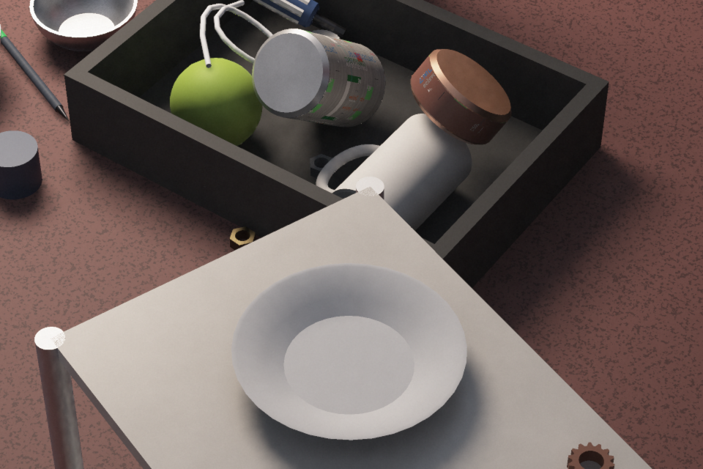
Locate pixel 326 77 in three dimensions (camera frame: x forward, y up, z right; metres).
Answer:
(1.651, 0.129, -0.021)

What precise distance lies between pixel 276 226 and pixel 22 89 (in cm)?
30.4

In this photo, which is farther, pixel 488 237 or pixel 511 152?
pixel 511 152

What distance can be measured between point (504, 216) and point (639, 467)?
430 mm

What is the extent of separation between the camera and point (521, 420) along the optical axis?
1.25m

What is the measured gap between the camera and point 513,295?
5.333ft

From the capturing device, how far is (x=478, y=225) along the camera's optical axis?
1.58 meters

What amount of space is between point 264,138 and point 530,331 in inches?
12.24

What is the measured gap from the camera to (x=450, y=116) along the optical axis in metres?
1.64

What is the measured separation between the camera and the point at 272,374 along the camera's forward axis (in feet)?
4.15

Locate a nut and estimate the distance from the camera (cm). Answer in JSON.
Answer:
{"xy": [240, 235], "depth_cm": 166.6}

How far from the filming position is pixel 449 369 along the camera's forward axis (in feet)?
4.13

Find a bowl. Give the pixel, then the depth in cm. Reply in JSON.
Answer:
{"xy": [81, 20], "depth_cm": 186.2}

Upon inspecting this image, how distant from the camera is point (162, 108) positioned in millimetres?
1779

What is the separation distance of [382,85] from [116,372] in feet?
1.77

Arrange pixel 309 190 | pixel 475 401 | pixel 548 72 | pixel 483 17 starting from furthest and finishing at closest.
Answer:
pixel 483 17 > pixel 548 72 > pixel 309 190 > pixel 475 401

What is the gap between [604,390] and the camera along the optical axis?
5.103 ft

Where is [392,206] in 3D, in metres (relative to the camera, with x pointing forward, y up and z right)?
(1.606, 0.023, 0.033)

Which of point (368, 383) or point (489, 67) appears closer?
point (368, 383)
